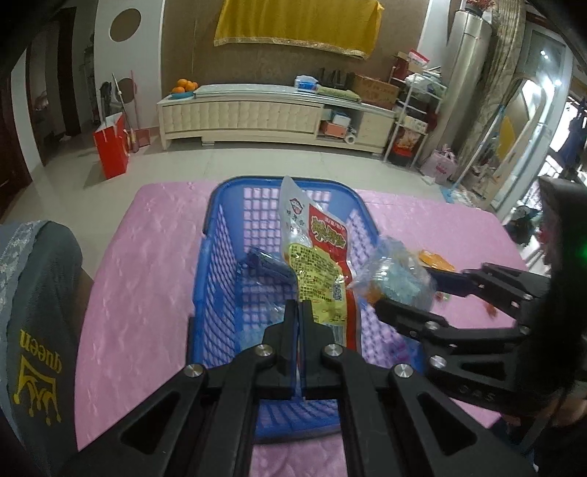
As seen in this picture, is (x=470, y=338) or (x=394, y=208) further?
(x=394, y=208)

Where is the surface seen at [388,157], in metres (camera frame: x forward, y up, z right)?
(1.621, 0.713, 0.739)

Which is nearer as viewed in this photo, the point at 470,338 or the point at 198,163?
the point at 470,338

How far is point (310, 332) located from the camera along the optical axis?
93 mm

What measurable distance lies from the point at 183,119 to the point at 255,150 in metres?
0.56

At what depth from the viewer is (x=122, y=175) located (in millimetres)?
1082

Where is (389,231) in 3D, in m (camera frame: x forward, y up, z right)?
(0.423, 0.028, 0.185)

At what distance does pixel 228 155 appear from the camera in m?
1.33

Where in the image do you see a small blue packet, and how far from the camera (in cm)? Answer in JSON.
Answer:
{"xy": [268, 266], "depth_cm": 30.4}

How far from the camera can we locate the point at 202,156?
4.206 ft

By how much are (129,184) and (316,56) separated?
1.56 m

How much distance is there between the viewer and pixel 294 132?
1.42 m

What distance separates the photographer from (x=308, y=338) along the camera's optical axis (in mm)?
88

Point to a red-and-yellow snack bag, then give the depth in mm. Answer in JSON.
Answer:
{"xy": [321, 264], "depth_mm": 147}

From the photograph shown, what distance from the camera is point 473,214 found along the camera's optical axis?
55.8cm

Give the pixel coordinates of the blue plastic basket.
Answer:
[217, 264]

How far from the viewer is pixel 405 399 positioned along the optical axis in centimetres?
5.1

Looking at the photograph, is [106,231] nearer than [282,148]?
Yes

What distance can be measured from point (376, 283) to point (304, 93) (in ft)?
4.90

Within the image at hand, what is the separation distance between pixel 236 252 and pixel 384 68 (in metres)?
1.94
